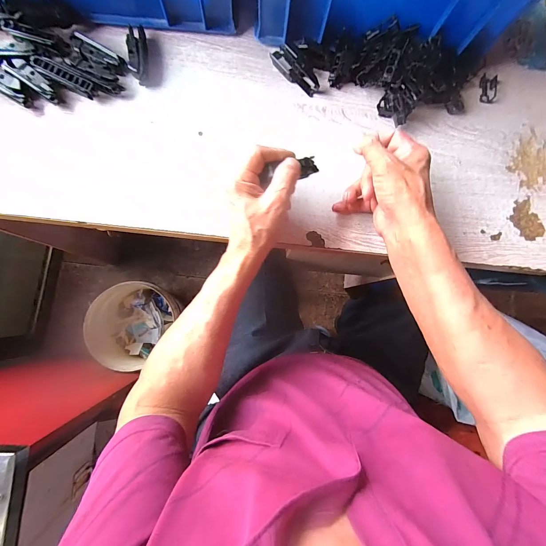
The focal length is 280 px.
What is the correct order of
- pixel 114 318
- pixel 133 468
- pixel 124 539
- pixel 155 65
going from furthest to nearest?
pixel 114 318, pixel 155 65, pixel 133 468, pixel 124 539

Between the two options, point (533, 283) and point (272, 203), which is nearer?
point (272, 203)

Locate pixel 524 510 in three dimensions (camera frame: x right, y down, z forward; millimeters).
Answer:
(180, 170, 199)

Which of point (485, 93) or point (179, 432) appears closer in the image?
point (179, 432)

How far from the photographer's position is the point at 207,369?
1.075 ft

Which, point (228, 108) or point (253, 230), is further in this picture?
point (228, 108)

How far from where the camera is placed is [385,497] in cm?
19.6

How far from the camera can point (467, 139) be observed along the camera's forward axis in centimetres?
40.4

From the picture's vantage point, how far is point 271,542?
0.15 meters

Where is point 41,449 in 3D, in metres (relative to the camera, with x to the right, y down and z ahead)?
(-0.344, 0.262, 0.414)

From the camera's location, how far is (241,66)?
39.1cm

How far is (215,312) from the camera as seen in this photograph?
0.31 meters

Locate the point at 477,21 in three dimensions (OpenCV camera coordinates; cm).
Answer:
(25.6, -31.5, 35.0)

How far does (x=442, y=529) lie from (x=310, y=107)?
1.486ft

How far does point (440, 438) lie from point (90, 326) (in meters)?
0.93

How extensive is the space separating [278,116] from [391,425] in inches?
15.96

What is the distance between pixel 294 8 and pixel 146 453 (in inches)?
21.02

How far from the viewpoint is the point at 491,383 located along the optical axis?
260 mm

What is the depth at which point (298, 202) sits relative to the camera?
1.234 feet

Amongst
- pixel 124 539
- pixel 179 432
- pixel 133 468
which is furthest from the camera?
pixel 179 432

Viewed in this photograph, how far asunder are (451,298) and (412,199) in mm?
106

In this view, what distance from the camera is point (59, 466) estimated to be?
44.9 centimetres

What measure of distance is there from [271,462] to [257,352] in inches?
9.93
